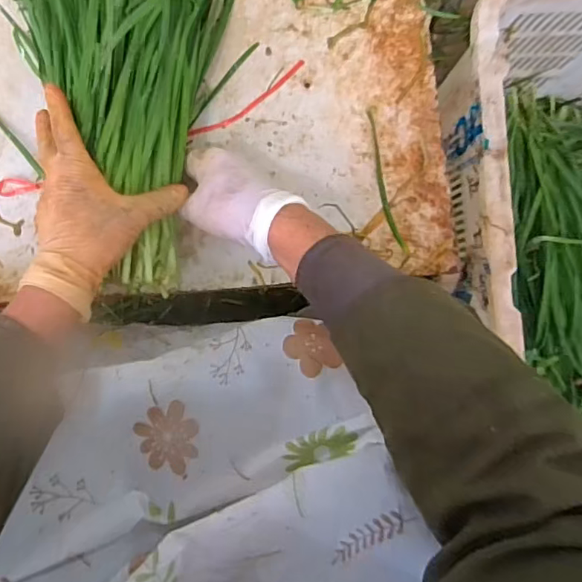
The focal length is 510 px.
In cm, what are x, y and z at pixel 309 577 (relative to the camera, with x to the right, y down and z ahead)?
(0.8, 19.9, 40.1)

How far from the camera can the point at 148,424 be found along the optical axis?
0.475 metres

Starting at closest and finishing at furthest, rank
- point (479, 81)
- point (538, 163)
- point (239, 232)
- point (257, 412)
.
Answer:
point (239, 232)
point (257, 412)
point (479, 81)
point (538, 163)

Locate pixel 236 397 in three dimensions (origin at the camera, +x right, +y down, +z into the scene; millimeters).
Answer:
(-52, 91, 471)

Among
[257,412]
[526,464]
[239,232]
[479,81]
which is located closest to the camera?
[526,464]

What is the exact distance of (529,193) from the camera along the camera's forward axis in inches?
28.18

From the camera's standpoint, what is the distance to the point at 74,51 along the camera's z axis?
1.397 ft

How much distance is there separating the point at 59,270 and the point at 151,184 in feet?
0.399

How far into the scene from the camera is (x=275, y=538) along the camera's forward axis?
0.401 metres

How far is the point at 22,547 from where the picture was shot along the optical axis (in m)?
0.394

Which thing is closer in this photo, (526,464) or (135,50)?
(526,464)

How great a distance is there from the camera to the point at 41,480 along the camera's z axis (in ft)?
1.431

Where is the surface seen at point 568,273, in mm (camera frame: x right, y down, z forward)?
(339, -29, 708)

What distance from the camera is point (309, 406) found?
1.473 feet

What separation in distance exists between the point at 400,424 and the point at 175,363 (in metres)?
0.205

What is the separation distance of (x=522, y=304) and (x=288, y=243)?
0.425m

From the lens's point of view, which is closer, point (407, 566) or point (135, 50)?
point (407, 566)

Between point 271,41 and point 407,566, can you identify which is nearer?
point 407,566

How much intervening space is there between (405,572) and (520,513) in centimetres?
11.2

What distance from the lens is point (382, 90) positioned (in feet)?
1.777

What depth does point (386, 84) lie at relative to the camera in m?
0.542

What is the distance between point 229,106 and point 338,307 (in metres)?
0.267

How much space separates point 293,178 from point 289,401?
223mm
